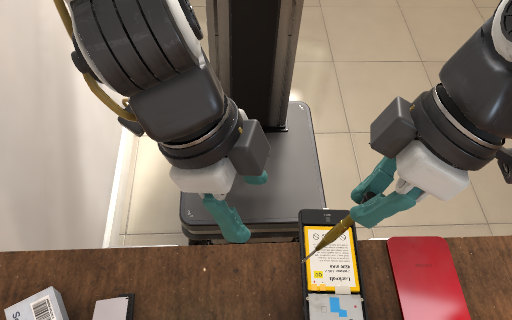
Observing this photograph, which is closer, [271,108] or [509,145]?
[271,108]

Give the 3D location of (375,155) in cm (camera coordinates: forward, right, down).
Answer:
(154.9, 44.8, -1.7)

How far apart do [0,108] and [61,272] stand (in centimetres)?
34.9

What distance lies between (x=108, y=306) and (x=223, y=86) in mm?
757

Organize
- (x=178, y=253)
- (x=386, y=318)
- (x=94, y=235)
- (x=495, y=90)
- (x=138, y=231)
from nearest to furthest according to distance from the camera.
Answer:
(x=495, y=90) → (x=386, y=318) → (x=178, y=253) → (x=94, y=235) → (x=138, y=231)

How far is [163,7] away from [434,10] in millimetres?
2190

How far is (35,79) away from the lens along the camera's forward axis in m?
0.804

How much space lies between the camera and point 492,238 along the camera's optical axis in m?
0.531

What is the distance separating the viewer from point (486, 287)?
49.4cm

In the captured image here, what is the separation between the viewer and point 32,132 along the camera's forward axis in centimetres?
78.8

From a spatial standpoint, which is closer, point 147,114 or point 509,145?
point 147,114

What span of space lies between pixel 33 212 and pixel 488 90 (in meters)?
0.789

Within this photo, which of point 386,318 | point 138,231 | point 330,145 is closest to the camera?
point 386,318

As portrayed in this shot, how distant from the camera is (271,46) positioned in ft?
3.325

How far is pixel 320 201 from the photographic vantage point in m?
1.143

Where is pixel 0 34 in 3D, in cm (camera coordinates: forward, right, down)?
(68.4, -42.3, -20.8)

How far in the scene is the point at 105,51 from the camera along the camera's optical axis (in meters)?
0.235

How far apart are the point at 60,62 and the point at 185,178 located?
75.1 centimetres

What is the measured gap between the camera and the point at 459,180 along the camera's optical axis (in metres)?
0.295

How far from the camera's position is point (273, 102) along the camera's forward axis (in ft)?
3.872

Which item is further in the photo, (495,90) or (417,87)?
(417,87)

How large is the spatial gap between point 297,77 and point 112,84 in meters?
1.576

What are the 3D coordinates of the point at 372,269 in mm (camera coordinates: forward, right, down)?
(502, 141, 133)
